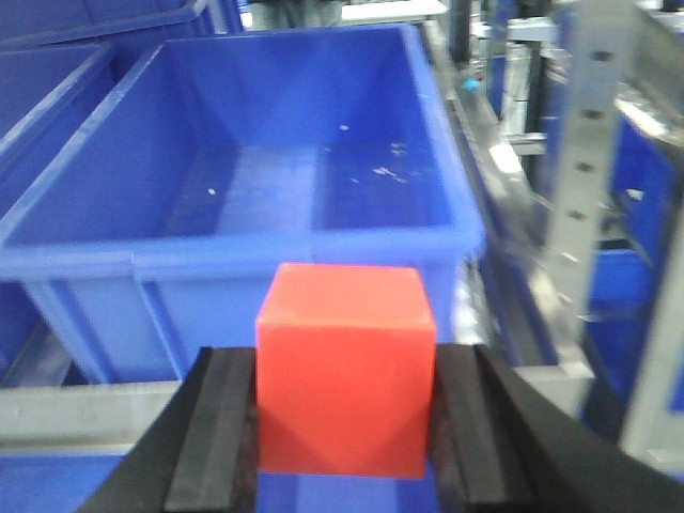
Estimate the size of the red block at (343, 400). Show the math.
Physical size ≈ 4.4 cm
Opposite edges: (341, 474), (348, 266)
Apparent size = √((348 - 341)² + (474 - 266)²) = 208 px
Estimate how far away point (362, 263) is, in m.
0.356
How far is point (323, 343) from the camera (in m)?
0.099
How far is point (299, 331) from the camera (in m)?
0.098
